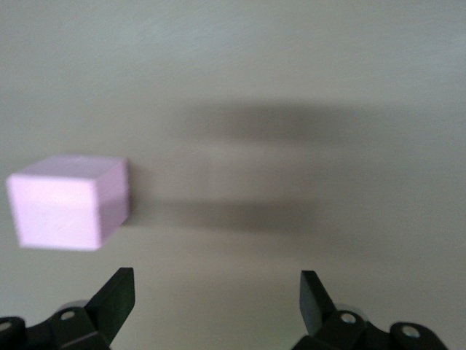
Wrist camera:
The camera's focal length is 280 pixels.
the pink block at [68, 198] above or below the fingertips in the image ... above
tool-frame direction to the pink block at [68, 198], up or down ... up
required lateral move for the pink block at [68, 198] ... left
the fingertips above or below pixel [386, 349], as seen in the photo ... above
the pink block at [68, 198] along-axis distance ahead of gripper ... 0.049 m
